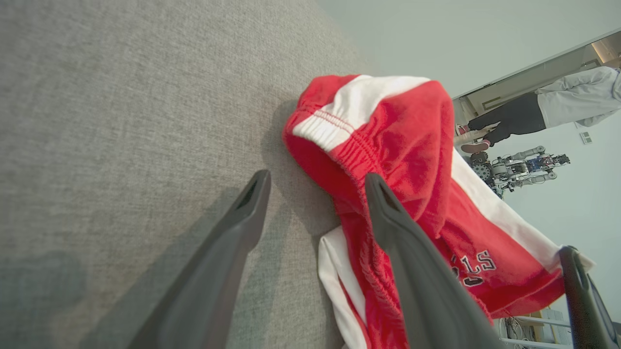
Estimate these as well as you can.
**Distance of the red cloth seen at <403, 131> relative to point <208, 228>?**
9.4 centimeters

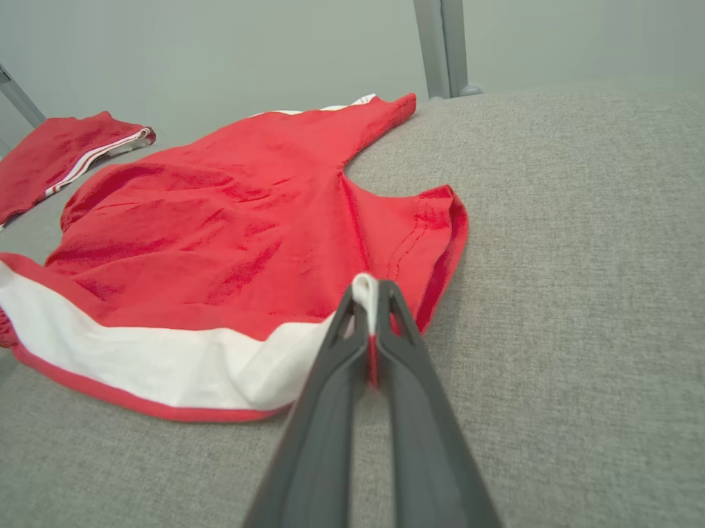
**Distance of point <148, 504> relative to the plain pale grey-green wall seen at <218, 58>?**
71.6 centimeters

